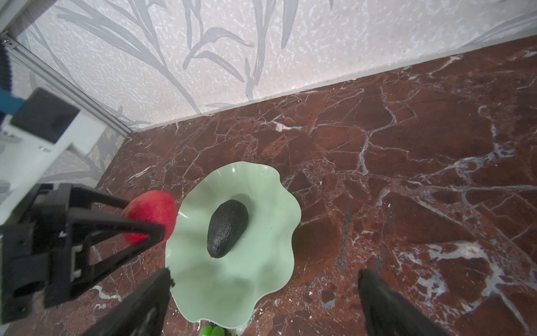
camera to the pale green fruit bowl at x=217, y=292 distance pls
27.8 centimeters.
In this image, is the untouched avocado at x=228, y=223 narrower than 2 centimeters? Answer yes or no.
No.
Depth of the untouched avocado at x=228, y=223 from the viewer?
30.1 centimeters.
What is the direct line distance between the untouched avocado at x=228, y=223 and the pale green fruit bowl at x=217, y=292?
9.2 centimeters.
